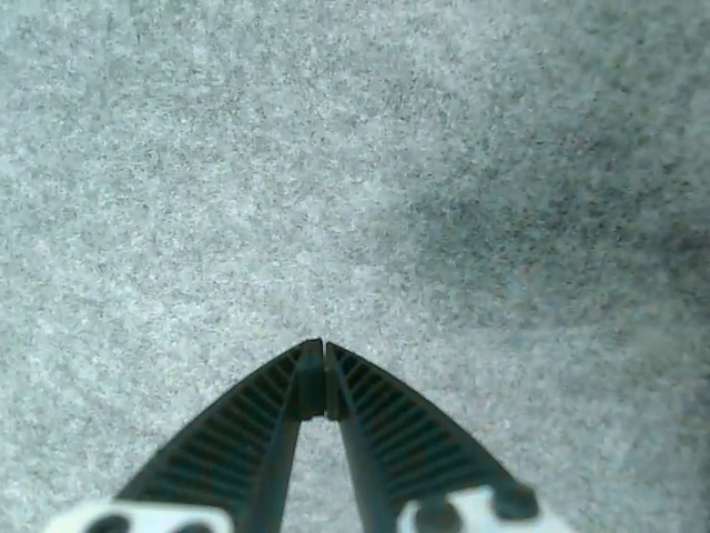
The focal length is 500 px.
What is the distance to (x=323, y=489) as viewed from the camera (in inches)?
7.88

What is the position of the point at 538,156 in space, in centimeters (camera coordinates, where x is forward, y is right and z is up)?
(16.9, 6.3, 3.7)

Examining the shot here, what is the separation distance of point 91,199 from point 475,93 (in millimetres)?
146

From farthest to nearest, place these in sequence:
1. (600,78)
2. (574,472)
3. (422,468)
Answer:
1. (574,472)
2. (600,78)
3. (422,468)

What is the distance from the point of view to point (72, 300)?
0.200 m

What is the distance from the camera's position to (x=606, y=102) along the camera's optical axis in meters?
0.163

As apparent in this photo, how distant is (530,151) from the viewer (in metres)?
0.169

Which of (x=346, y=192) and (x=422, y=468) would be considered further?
(x=346, y=192)

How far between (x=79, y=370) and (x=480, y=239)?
6.58 inches

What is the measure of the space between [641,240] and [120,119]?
0.189 m

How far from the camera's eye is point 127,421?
206mm

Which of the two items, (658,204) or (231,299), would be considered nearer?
(658,204)

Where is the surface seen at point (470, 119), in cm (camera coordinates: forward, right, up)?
(17.0, 4.0, 5.0)

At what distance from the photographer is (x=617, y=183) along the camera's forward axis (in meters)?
0.167

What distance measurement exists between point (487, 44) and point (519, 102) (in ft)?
0.070

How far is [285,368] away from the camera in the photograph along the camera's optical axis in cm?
12.1

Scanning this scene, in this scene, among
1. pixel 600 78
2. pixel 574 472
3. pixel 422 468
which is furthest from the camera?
pixel 574 472

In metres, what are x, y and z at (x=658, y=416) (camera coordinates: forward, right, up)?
(0.178, 0.109, -0.053)

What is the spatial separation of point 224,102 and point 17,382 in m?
0.146

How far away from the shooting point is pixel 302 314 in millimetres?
189

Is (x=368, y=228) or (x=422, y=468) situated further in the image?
(x=368, y=228)

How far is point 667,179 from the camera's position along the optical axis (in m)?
0.165
